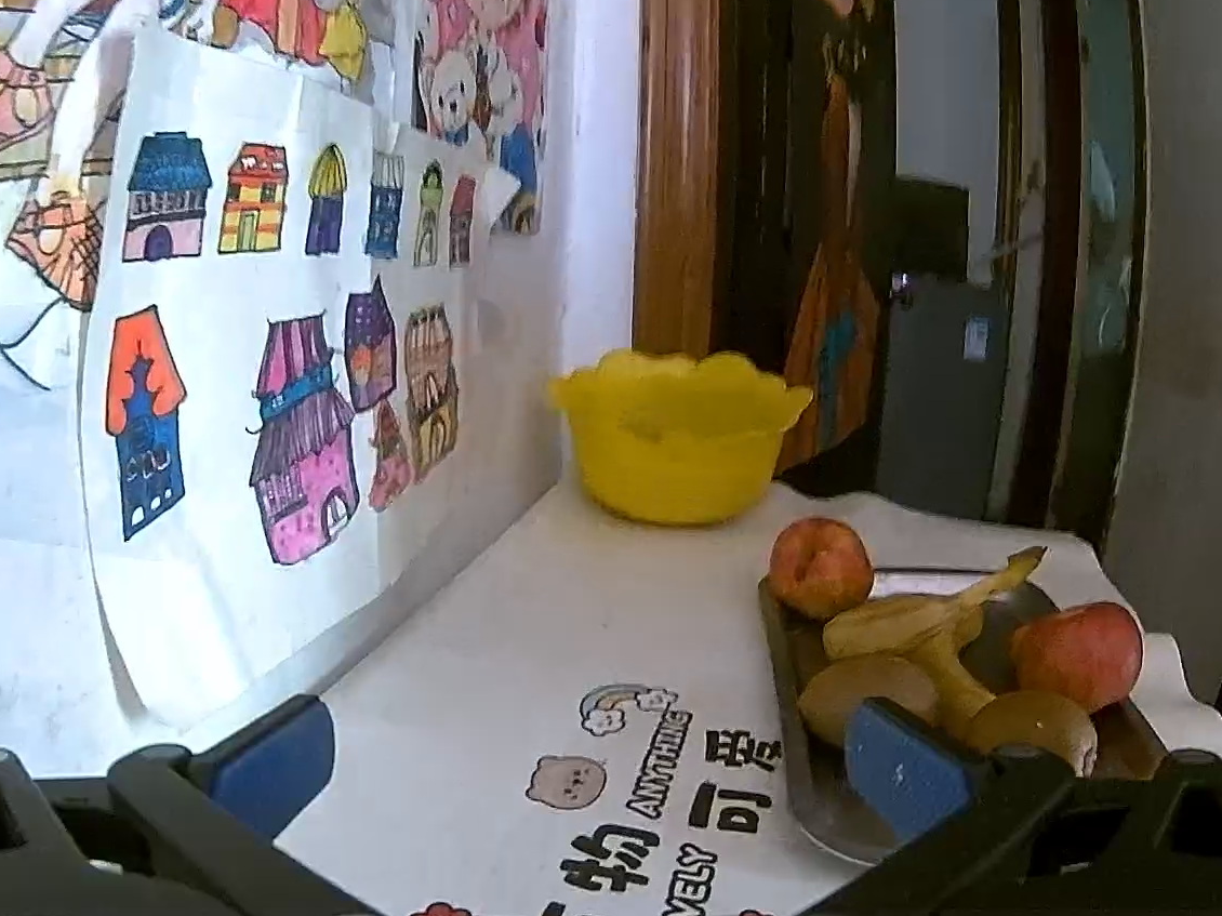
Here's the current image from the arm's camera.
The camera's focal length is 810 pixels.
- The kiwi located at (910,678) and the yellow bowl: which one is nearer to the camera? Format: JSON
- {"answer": "kiwi"}
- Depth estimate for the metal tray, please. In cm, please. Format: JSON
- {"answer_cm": 29.8}
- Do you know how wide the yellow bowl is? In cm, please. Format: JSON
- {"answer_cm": 16.3}
